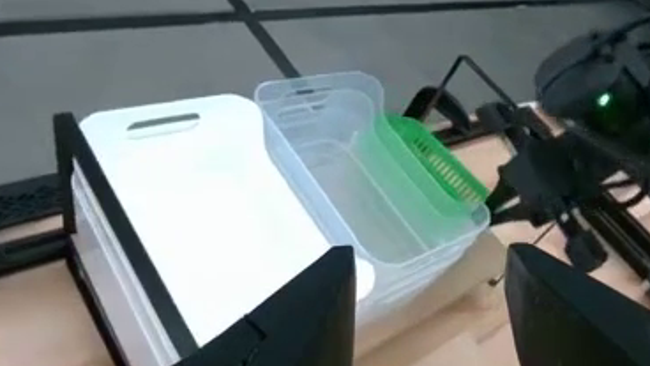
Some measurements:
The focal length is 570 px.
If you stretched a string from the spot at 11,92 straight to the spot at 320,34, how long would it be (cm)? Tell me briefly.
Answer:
The spot at 11,92 and the spot at 320,34 are 126.9 centimeters apart.
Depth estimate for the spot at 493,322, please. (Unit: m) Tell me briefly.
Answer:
The camera is separated from the spot at 493,322 by 0.626 meters.
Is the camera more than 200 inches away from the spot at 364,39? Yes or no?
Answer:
No
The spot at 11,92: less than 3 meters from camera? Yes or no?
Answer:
Yes
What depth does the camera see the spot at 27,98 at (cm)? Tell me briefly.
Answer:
Looking through the camera, the spot at 27,98 is about 176.4 centimeters away.
